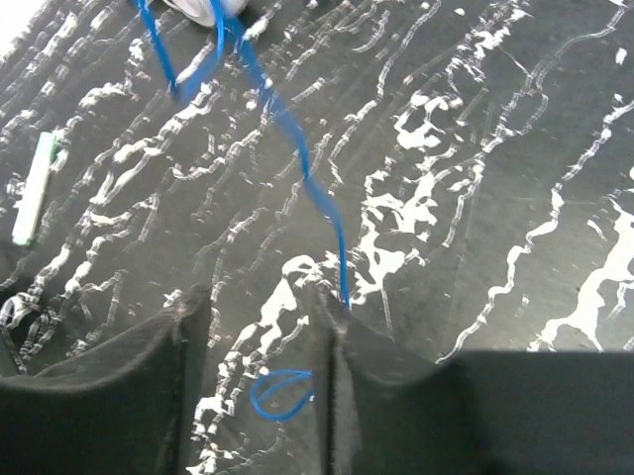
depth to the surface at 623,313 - 21 centimeters.
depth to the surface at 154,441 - 8 centimeters.
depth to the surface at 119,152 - 38 centimeters.
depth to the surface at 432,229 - 25 centimeters.
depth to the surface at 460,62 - 29 centimeters.
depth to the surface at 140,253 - 32 centimeters.
